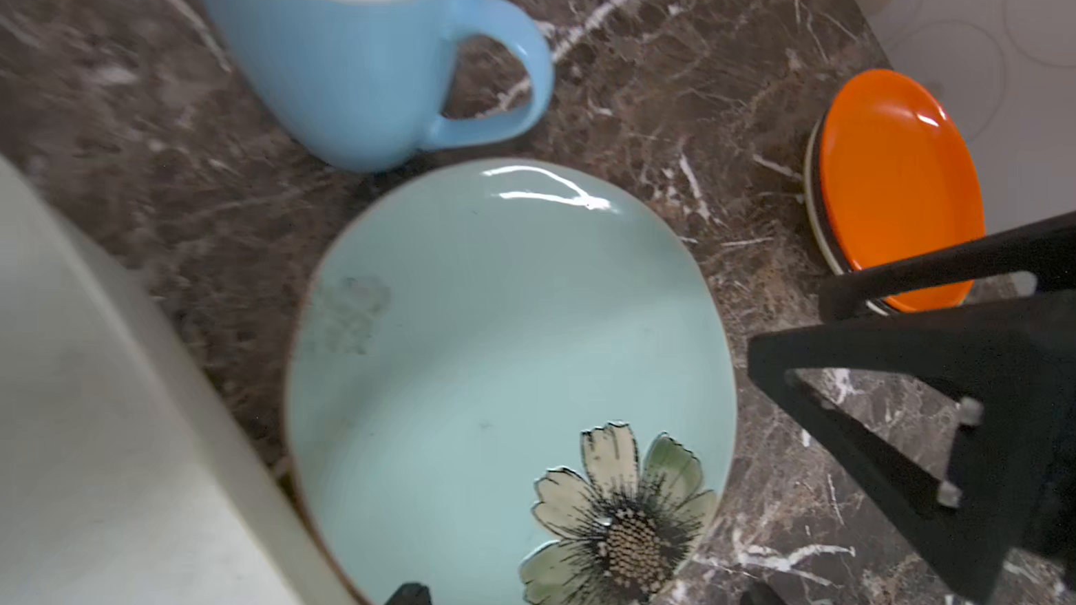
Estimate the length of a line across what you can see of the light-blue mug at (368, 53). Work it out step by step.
True size ≈ 10.2 cm
Edge pixels: (230, 53), (549, 53)
Size in pixels = 549 - 230 = 319 px
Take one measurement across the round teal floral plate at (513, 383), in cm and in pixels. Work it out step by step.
True size ≈ 19.4 cm
Edge pixels: (291, 451), (730, 357)
Size in pixels = √((730 - 291)² + (451 - 357)²) = 449 px
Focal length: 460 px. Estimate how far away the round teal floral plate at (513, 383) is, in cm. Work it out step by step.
Depth = focal length · true size / size in pixels = 460 · 19.4 / 449 = 19.9 cm
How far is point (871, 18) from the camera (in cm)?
42.5
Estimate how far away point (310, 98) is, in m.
0.157
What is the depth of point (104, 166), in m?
0.179
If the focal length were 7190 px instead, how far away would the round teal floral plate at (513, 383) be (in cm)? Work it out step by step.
Depth = focal length · true size / size in pixels = 7190 · 19.4 / 449 = 310.7 cm
